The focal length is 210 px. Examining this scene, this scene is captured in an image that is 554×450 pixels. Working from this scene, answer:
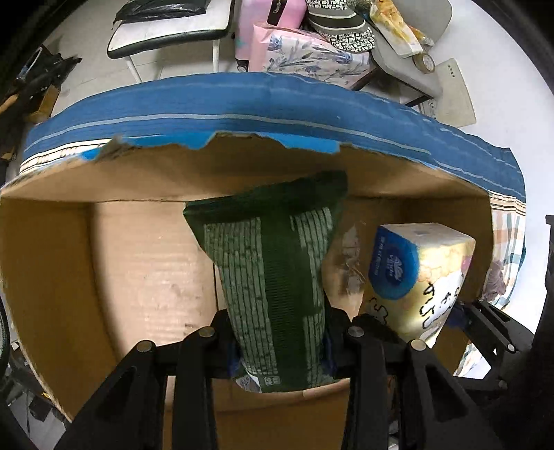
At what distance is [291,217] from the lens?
0.268 ft

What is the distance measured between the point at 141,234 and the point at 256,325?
13.1 cm

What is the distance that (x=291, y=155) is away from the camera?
7.2 cm

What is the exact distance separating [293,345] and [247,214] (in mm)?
55

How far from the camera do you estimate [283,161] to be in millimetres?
79

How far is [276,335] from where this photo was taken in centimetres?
7.5

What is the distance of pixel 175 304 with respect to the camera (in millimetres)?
159

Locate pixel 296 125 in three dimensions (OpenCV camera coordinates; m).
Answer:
(0.014, -0.095, 0.165)

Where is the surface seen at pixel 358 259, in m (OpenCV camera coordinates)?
(0.076, 0.023, 0.194)

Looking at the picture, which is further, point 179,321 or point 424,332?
point 179,321

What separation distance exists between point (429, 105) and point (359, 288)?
1074mm

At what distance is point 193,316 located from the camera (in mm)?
164

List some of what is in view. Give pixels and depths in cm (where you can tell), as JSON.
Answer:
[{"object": "white chair", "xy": [170, 31]}, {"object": "floral pack", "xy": [305, 55], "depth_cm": 57.7}, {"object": "yellow pack", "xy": [422, 273], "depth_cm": 7.8}, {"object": "dark green soft pack", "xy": [273, 283], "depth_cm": 7.4}, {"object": "open cardboard box", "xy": [103, 262], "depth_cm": 13.8}, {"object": "pink suitcase", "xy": [273, 17]}]

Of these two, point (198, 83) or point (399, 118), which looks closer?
point (198, 83)

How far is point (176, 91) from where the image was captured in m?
0.142

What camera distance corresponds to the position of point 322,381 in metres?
0.081

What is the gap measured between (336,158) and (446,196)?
135 mm

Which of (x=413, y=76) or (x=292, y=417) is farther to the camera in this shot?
(x=413, y=76)
